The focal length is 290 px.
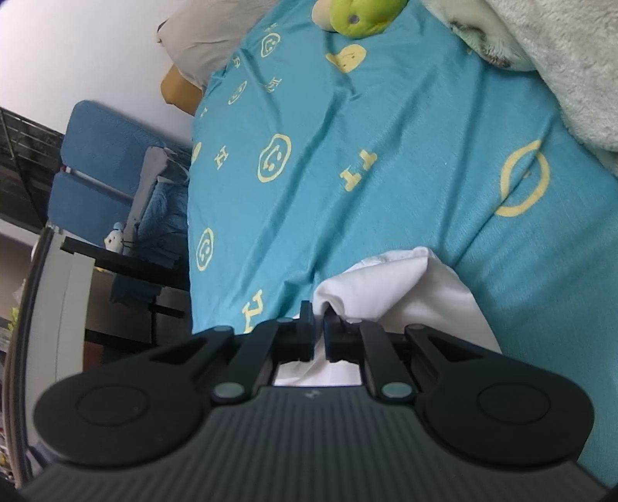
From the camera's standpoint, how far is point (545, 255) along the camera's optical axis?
5.89 inches

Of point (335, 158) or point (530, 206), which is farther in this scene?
point (335, 158)

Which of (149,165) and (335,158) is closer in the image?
(335,158)

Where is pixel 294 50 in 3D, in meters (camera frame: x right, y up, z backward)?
(-0.043, 0.416, -0.524)

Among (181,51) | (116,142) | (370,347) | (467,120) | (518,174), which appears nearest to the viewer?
(370,347)

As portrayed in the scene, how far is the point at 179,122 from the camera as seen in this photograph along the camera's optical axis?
121.1cm

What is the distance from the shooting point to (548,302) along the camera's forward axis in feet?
0.46

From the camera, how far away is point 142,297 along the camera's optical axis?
131.5 centimetres

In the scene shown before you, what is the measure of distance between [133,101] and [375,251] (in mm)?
1378

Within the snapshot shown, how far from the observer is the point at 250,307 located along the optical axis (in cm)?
34.7

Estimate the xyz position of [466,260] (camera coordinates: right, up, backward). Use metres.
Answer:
(0.113, -0.014, -0.193)

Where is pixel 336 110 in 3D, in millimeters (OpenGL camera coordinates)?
(29, 171, -346)

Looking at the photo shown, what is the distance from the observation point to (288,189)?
35.5cm

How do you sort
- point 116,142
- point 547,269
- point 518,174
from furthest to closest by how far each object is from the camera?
point 116,142
point 518,174
point 547,269

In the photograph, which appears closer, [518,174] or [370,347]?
[370,347]

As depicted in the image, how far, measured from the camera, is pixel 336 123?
13.35 inches

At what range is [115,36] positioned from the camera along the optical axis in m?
0.76

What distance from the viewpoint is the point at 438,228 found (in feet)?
0.70

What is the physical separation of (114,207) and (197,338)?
5.510 ft

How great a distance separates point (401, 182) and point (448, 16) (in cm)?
17.5

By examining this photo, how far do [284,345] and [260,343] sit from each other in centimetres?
1.3

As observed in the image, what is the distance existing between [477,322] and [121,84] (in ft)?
4.87

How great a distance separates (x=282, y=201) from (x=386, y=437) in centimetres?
33.0
